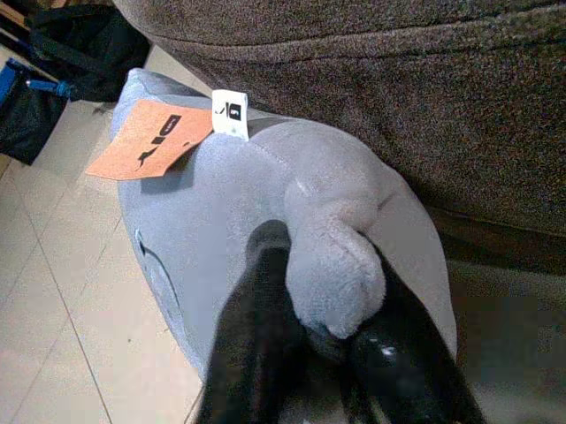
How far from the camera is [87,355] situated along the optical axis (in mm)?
846

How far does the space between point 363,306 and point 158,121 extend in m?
0.14

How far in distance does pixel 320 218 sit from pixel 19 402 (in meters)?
1.27

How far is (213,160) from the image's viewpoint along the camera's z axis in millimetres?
131

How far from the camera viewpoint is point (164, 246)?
0.507 ft

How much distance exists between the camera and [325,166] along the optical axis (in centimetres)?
9.3

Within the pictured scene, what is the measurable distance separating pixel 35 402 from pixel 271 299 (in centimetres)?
117.0

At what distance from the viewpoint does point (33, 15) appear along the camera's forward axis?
118.1cm

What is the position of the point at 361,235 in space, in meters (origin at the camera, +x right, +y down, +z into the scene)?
(0.015, 0.005, 0.067)

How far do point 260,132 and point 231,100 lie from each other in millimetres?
19

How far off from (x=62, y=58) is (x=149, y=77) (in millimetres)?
1246

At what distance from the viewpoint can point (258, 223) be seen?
0.11 metres

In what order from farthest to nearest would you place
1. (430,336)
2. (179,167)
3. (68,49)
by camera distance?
(68,49), (179,167), (430,336)

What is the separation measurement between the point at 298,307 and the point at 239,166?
0.230ft

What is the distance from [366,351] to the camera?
5.7 cm

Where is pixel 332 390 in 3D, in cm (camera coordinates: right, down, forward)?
(0.9, 3.3, 6.4)

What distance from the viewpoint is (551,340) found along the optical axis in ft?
1.05

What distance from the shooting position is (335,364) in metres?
0.06

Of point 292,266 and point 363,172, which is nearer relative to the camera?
point 292,266

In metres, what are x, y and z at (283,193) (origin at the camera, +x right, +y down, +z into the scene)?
(0.000, -0.004, 0.097)

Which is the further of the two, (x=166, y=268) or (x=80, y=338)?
(x=80, y=338)

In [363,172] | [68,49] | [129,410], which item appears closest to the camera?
[363,172]

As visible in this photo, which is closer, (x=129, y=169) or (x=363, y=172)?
(x=363, y=172)
